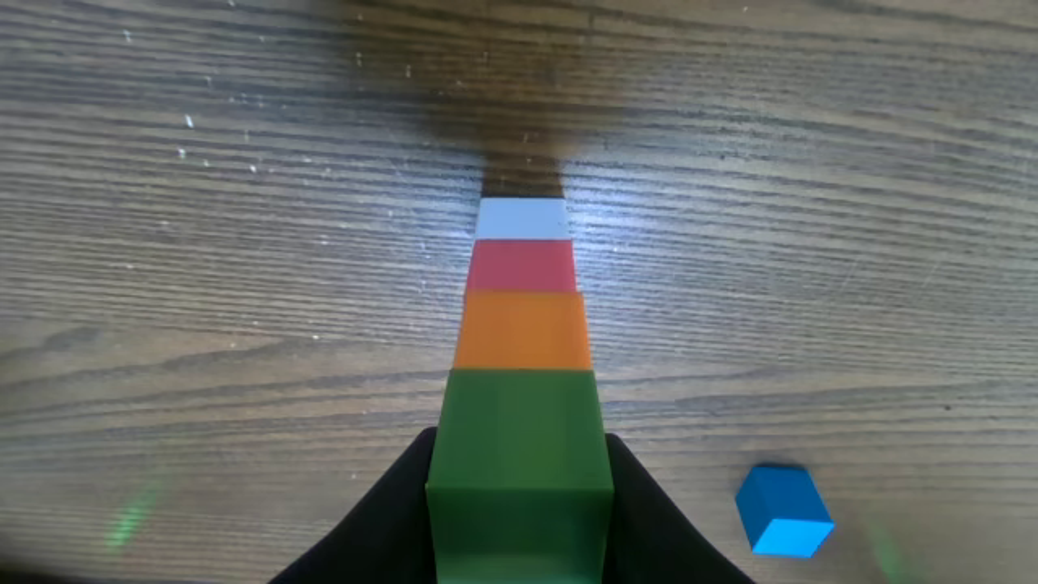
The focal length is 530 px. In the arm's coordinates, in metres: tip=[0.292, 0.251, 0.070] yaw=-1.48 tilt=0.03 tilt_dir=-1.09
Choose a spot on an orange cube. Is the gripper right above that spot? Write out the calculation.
Orange cube: at (519, 330)
Going straight down, the gripper lands at: (522, 454)
Gap right in the image ≈ 0.000 m
Gap up in the image ≈ 0.014 m
Image right, in the arm's axes = (cos(yaw), sin(yaw)) = (cos(-1.48), sin(-1.48)) = (0.091, -0.996)
Image up, in the arm's axes = (-sin(yaw), cos(yaw)) = (0.996, 0.091)
Move = gap right · image right + gap up · image up = 0.000 · (0.091, -0.996) + 0.014 · (0.996, 0.091) = (0.014, 0.001) m
Goal = tip + move = (0.292, 0.251) + (0.014, 0.001) = (0.306, 0.252) m
Distance to move = √(0.014² + 0.001²) = 0.014 m
Lined up (within 0.02 m)? 0.014 < 0.02, so yes
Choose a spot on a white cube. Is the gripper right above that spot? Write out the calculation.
White cube: at (523, 218)
Going straight down, the gripper lands at: (522, 454)
Gap right in the image ≈ -0.001 m
Gap up in the image ≈ 0.014 m
Image right, in the arm's axes = (cos(yaw), sin(yaw)) = (cos(-1.48), sin(-1.48)) = (0.091, -0.996)
Image up, in the arm's axes = (-sin(yaw), cos(yaw)) = (0.996, 0.091)
Move = gap right · image right + gap up · image up = -0.001 · (0.091, -0.996) + 0.014 · (0.996, 0.091) = (0.014, 0.002) m
Goal = tip + move = (0.292, 0.251) + (0.014, 0.002) = (0.306, 0.253) m
Distance to move = √(0.014² + 0.002²) = 0.014 m
Lined up (within 0.02 m)? 0.014 < 0.02, so yes
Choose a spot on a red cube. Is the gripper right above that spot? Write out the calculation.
Red cube: at (523, 265)
Going straight down, the gripper lands at: (522, 454)
Gap right in the image ≈ 0.000 m
Gap up in the image ≈ 0.014 m
Image right, in the arm's axes = (cos(yaw), sin(yaw)) = (cos(-1.48), sin(-1.48)) = (0.091, -0.996)
Image up, in the arm's axes = (-sin(yaw), cos(yaw)) = (0.996, 0.091)
Move = gap right · image right + gap up · image up = 0.000 · (0.091, -0.996) + 0.014 · (0.996, 0.091) = (0.014, 0.001) m
Goal = tip + move = (0.292, 0.251) + (0.014, 0.001) = (0.306, 0.252) m
Distance to move = √(0.014² + 0.001²) = 0.014 m
Lined up (within 0.02 m)? 0.014 < 0.02, so yes
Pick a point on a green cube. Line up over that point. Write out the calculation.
Green cube: at (519, 430)
Going straight down, the gripper lands at: (522, 454)
Gap right in the image ≈ 0.001 m
Gap up in the image ≈ 0.012 m
Image right, in the arm's axes = (cos(yaw), sin(yaw)) = (cos(-1.48), sin(-1.48)) = (0.091, -0.996)
Image up, in the arm's axes = (-sin(yaw), cos(yaw)) = (0.996, 0.091)
Move = gap right · image right + gap up · image up = 0.001 · (0.091, -0.996) + 0.012 · (0.996, 0.091) = (0.012, 0.000) m
Goal = tip + move = (0.292, 0.251) + (0.012, 0.000) = (0.304, 0.251) m
Distance to move = √(0.012² + 0.000²) = 0.012 m
Lined up before moving (within 0.02 m)? 0.012 < 0.02, so yes
